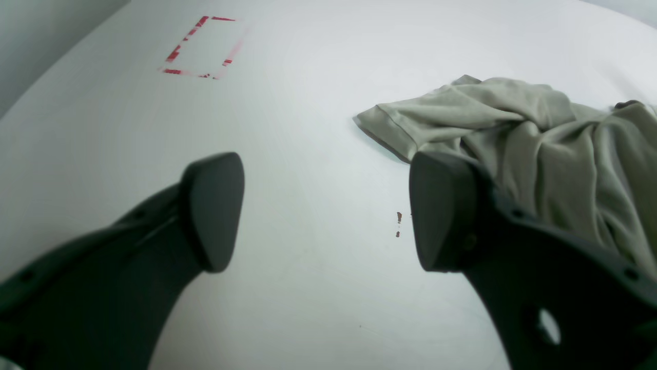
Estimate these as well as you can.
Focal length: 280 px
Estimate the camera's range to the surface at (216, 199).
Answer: 8.6 cm, roughly.
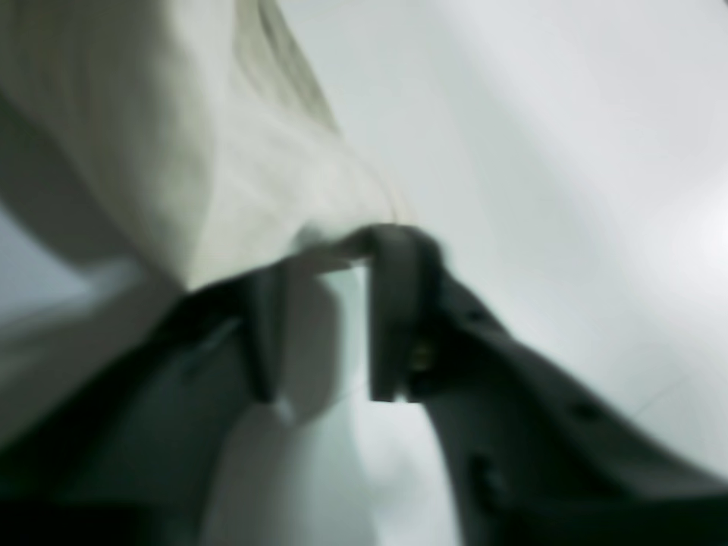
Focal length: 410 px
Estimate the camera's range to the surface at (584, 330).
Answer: 16.5 cm, roughly.
